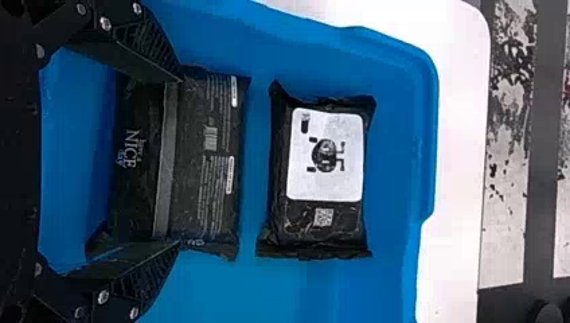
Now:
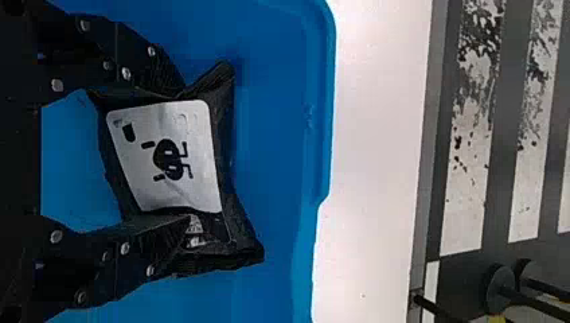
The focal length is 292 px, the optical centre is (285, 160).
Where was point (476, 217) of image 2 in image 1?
[516, 248]
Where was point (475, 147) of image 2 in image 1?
[511, 175]
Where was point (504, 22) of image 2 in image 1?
[536, 50]
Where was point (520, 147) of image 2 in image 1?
[561, 176]
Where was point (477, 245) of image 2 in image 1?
[519, 279]
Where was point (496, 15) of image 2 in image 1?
[528, 44]
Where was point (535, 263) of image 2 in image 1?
out of view
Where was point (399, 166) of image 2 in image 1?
[466, 191]
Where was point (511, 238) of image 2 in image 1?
[556, 273]
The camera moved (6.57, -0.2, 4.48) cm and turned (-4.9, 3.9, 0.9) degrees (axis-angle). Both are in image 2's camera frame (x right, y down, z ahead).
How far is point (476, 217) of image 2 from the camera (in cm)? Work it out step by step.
In image 1: (516, 248)
Lens distortion: small
With the camera's turn undone = (516, 248) rotated by (4.9, -3.9, -0.9) degrees = (482, 215)
Parallax in x = 482 - 476 = 6 px, too small to triangulate
Depth by eye ≈ 173.1 cm
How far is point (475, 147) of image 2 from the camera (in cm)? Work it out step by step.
In image 1: (511, 175)
Lens distortion: small
With the camera's turn undone = (511, 175) rotated by (4.9, -3.9, -0.9) degrees = (481, 147)
Parallax in x = 481 - 475 = 6 px, too small to triangulate
Depth by eye ≈ 166.6 cm
